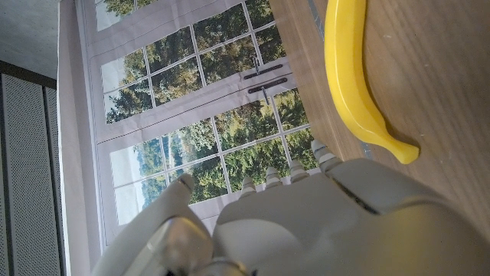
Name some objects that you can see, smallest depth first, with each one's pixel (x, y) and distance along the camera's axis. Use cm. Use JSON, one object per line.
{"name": "yellow banana", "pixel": [344, 21], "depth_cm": 16.5}
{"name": "printed window backdrop", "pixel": [213, 49], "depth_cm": 58.8}

